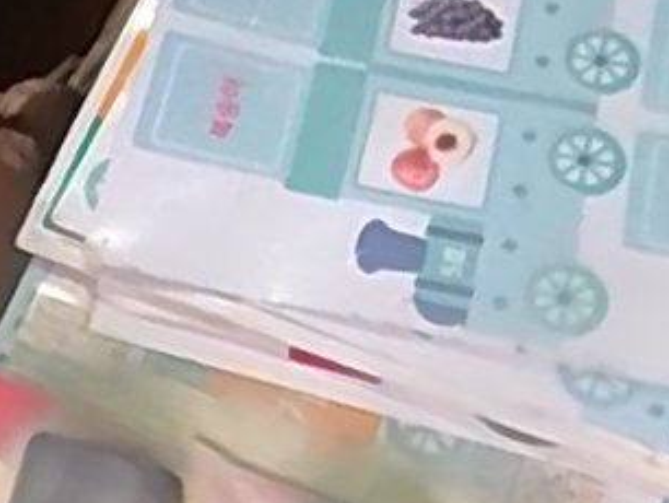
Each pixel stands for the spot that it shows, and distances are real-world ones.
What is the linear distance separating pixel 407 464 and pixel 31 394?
0.625 feet

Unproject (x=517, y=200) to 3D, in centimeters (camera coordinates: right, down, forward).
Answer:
(9.6, -2.7, 76.0)

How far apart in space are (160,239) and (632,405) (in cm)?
25.2

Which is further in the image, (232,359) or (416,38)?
(416,38)

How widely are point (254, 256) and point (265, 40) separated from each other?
0.446 ft

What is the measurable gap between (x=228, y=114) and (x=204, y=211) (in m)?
0.060

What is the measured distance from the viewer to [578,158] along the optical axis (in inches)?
30.41

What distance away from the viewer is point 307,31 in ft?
2.619

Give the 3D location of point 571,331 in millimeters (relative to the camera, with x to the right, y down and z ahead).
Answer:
(119, 41, 731)

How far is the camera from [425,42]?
2.650ft

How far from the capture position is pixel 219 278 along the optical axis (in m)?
0.726

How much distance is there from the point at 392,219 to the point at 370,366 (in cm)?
8.3

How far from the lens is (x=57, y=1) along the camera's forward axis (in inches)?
50.20

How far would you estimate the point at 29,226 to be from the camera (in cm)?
73.3

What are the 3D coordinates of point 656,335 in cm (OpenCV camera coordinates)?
(16.1, 4.3, 73.0)

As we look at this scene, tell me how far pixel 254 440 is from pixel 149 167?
0.162 meters

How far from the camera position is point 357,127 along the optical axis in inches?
30.56

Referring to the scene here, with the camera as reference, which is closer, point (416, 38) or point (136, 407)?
point (136, 407)

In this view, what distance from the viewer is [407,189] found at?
76.0 centimetres

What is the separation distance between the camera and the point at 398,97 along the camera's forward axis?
30.88 inches
